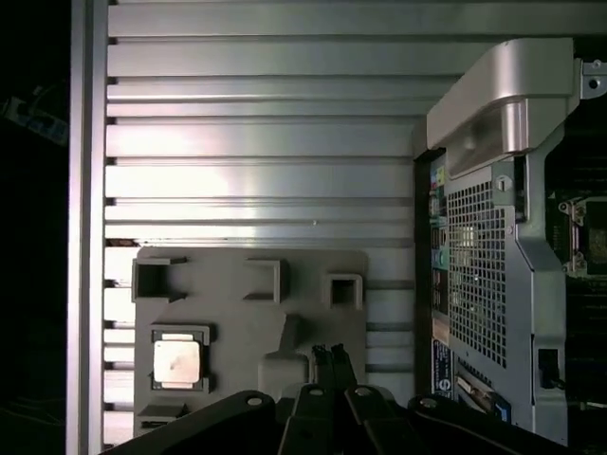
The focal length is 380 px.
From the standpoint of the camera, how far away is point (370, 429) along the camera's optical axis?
0.090m

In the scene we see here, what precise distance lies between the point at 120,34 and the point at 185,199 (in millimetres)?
176

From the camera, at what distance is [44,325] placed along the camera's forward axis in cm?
119.1

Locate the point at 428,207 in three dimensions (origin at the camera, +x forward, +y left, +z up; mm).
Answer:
(335, -113, 25)

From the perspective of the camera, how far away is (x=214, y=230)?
36.1cm

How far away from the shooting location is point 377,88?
1.173 ft

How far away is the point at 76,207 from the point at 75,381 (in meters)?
0.169

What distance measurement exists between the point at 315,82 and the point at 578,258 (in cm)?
28.9

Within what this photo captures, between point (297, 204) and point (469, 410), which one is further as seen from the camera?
point (297, 204)

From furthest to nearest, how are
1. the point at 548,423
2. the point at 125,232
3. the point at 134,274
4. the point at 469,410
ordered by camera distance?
the point at 125,232
the point at 134,274
the point at 548,423
the point at 469,410

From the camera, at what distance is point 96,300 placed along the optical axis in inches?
14.26

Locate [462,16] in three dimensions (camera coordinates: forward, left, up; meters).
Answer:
(0.355, -0.153, 0.208)

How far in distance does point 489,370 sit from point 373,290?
13.8cm

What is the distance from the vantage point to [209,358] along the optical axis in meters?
0.352

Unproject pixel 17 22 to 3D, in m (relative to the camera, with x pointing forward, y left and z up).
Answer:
(1.195, 0.911, 0.682)

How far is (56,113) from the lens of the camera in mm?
1187

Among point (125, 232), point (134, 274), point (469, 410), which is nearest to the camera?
point (469, 410)

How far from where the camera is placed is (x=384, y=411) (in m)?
0.102

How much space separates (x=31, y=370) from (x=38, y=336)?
0.111 meters

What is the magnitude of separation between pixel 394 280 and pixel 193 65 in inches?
11.15

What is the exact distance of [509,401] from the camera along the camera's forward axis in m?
0.208

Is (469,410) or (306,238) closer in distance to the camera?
(469,410)

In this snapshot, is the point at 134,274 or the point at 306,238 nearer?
the point at 134,274
